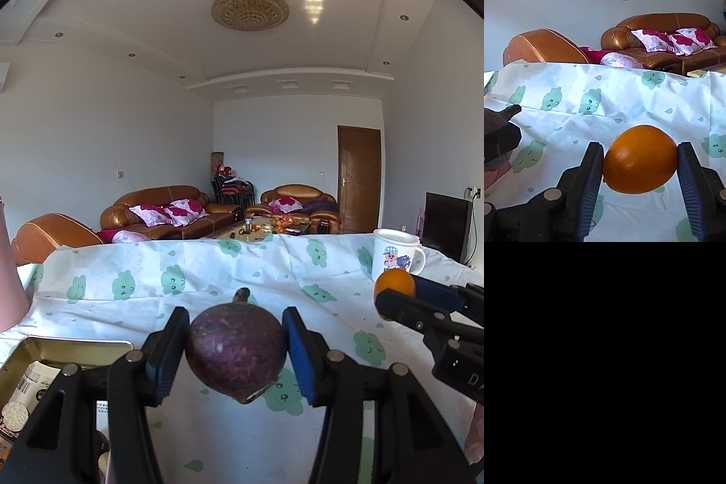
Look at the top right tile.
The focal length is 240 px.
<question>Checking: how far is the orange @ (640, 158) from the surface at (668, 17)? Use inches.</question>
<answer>129.9 in</answer>
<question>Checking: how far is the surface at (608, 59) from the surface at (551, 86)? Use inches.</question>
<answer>43.3 in</answer>
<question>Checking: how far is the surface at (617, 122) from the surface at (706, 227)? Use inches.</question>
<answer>13.3 in</answer>
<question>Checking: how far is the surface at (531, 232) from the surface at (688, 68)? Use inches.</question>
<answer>99.8 in</answer>
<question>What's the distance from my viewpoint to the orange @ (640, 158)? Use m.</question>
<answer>0.111 m</answer>
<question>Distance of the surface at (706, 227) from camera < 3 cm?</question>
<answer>No</answer>
